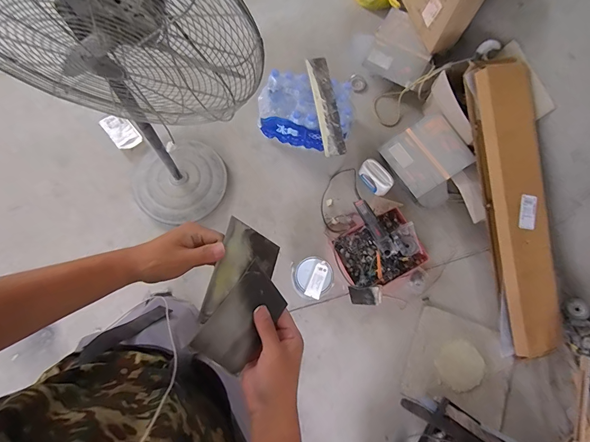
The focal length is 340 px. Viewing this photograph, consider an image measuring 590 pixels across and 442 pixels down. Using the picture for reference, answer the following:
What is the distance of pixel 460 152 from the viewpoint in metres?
1.38

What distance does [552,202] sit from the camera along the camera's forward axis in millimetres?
1369

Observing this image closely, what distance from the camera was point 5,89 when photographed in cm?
151.1

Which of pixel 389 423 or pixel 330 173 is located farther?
pixel 330 173

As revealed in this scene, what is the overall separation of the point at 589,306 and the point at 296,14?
6.192 feet

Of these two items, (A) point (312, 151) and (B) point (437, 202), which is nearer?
(B) point (437, 202)

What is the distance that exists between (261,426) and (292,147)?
4.214 ft

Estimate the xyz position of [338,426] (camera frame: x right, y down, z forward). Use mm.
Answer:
(162, 768, 1279)

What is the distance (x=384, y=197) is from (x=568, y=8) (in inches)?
34.39

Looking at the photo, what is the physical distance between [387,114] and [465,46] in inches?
17.53

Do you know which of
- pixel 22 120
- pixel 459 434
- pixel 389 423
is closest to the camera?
pixel 459 434

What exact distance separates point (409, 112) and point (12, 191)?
5.947 ft

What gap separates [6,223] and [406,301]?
1.73 meters

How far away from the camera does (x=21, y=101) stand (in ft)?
4.95

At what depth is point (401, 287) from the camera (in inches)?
55.56

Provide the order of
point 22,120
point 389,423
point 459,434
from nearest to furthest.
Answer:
point 459,434
point 389,423
point 22,120

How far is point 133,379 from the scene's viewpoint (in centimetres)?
44.9

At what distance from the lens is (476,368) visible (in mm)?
1337

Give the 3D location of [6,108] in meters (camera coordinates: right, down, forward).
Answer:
(-1.271, -0.498, 1.508)

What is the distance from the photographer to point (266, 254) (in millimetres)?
450

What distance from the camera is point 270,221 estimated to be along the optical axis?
1.48m

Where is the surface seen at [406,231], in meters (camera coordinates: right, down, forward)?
(0.465, 0.043, 1.431)
